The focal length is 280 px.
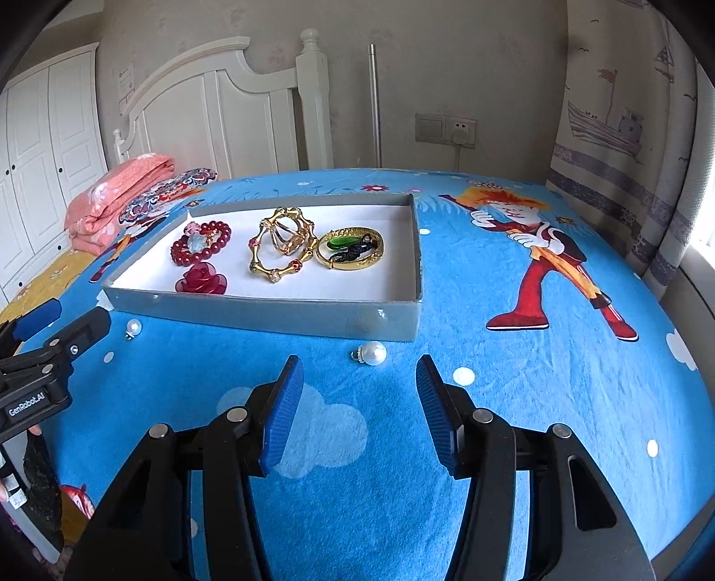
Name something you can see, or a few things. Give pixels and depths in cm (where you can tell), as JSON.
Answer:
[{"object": "shallow grey box", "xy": [268, 311], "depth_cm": 15.8}, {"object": "red bead bracelet", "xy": [201, 244]}, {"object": "green stone", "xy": [341, 243], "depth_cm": 24.1}]

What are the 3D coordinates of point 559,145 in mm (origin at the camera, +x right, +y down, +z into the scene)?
(419, -315, 400)

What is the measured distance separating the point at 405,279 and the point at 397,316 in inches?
2.43

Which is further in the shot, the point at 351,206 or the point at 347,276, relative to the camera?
the point at 351,206

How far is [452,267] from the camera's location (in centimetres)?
22.3

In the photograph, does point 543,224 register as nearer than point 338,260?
No

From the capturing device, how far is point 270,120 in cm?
75.3

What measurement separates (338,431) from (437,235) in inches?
8.35

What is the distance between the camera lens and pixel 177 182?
2.197 feet

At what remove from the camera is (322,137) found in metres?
0.731

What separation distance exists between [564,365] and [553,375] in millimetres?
14

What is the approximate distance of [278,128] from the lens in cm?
76.5

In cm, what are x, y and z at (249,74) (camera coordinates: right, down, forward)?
(-37.6, -75.0, 65.5)

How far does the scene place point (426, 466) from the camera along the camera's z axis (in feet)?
0.343

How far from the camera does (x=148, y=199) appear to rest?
0.617 m

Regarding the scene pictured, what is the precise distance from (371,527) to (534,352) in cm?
13.7

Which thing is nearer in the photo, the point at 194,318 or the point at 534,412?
the point at 534,412

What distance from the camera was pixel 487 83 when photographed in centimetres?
52.4
